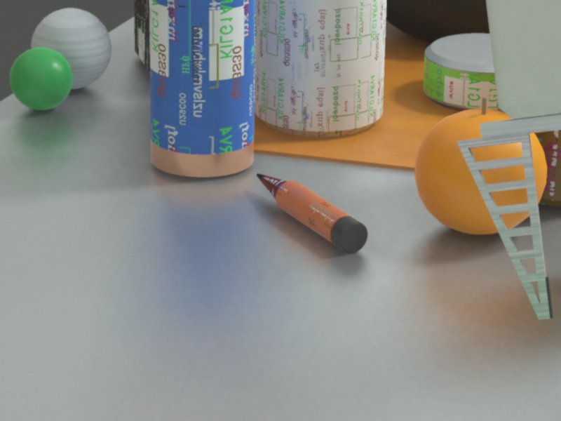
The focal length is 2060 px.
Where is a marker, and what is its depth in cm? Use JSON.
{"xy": [317, 213], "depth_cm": 120.0}
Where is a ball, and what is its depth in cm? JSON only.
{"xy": [41, 78], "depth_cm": 139.0}
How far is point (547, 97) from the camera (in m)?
0.83
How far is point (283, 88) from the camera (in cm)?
135.4
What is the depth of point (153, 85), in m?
1.29
